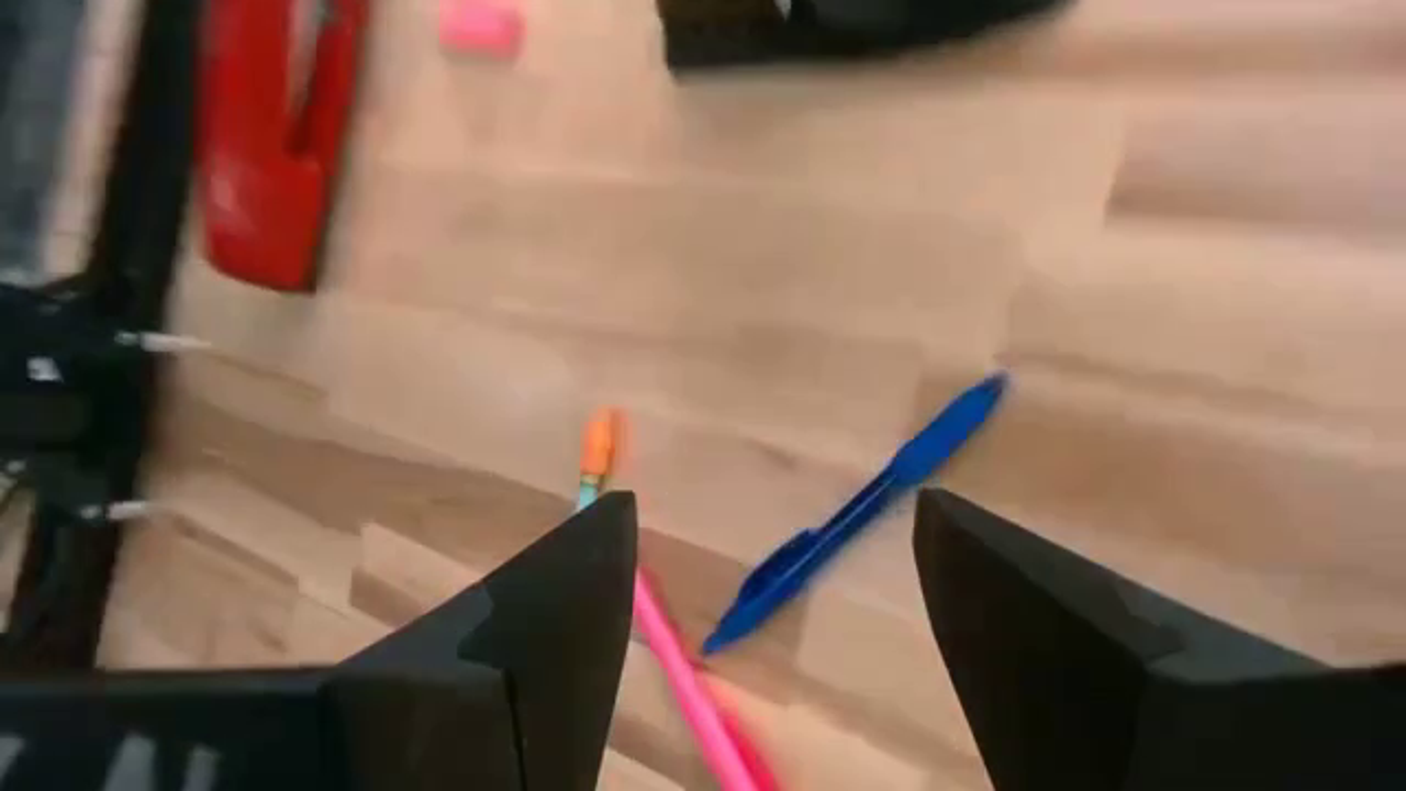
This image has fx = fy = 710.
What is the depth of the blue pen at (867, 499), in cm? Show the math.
True size ≈ 13.7 cm
Edges: (704, 645), (1005, 378)
Size in pixels = √((1005 − 704)² + (645 − 378)²) = 402 px
Distance = focal length × true size / size in pixels = 710 × 13.7 / 402 = 24.2 cm
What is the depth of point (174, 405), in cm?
42.8
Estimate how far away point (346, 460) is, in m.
0.35
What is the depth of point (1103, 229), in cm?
20.8
